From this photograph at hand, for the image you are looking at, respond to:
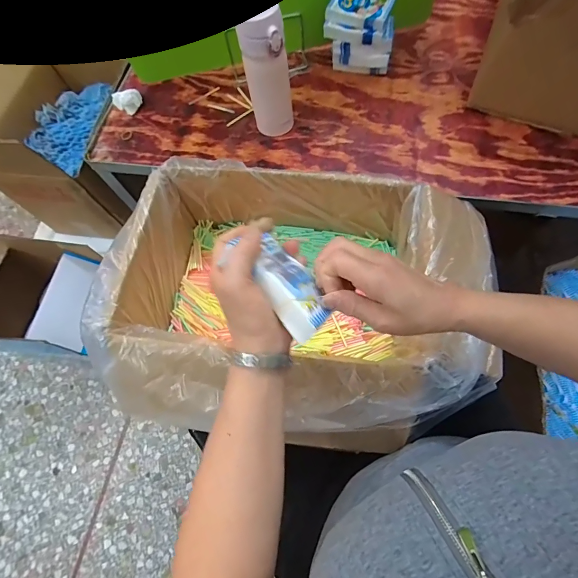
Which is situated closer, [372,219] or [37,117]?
[372,219]

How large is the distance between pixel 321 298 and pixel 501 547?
20.1 centimetres

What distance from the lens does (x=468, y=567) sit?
191mm

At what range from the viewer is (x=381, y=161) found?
58.2cm

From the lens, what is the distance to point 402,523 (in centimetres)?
22.1

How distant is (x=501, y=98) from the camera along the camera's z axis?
578 mm

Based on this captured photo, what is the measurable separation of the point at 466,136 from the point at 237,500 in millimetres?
648

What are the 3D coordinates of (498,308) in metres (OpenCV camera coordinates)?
(0.179, 0.016, 0.280)

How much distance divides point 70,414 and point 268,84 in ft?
3.743

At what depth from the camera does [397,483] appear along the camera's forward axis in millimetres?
256

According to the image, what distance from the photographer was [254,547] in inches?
10.57

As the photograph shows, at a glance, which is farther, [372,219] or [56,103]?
[56,103]

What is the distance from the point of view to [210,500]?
0.905ft

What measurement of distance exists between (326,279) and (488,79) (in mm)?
546

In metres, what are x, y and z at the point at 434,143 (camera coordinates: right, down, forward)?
(0.262, -0.262, 0.591)

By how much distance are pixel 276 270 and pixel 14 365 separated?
1.307 m

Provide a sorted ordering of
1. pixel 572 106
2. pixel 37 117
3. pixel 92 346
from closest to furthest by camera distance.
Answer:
1. pixel 92 346
2. pixel 572 106
3. pixel 37 117

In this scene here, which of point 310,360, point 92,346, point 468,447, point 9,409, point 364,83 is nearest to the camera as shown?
point 468,447

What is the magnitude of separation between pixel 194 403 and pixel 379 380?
219mm

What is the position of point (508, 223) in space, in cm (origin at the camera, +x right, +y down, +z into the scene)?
(77.3, -23.1, 115.0)

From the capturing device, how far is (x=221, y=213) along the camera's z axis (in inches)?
24.29

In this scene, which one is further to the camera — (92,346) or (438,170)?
(438,170)

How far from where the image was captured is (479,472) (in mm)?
232
